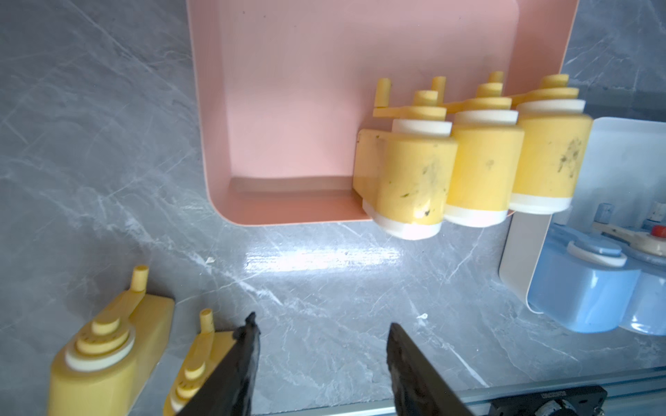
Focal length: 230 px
I'd like to know the vertical offset, gripper frame, from my fingers' line to the endmost yellow sharpener at pixel (x=211, y=345). Roughly is fine. Answer: 12 centimeters down
Is the gripper going to be short of the endmost yellow sharpener at pixel (x=211, y=345) even after moving 10 centimeters in the direction it points? Return a boolean. Answer: False
Give the horizontal offset in the image from the fingertips to the endmost yellow sharpener at pixel (x=211, y=345). Roughly is fine. Answer: 10 centimeters left
